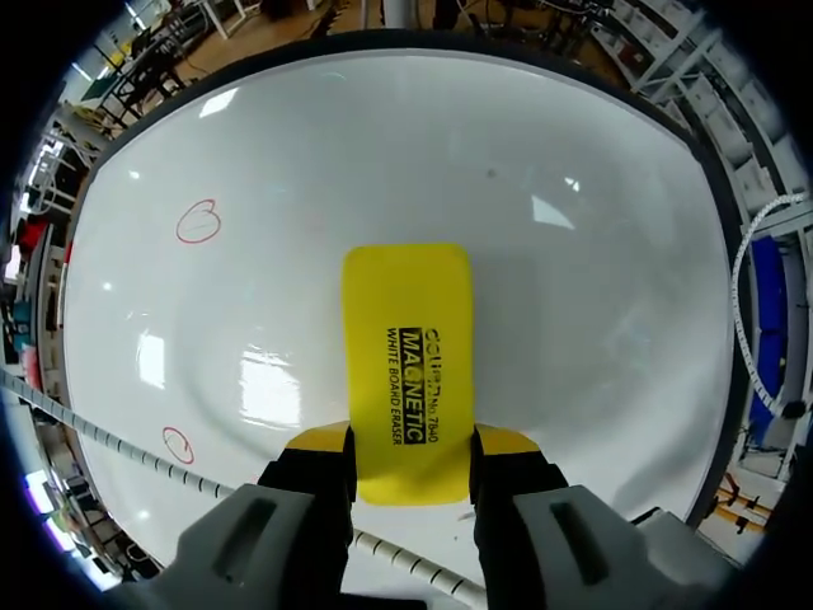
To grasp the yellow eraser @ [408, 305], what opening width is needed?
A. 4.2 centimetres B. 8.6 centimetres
A.
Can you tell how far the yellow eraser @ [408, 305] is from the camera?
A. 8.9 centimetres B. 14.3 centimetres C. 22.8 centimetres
A.
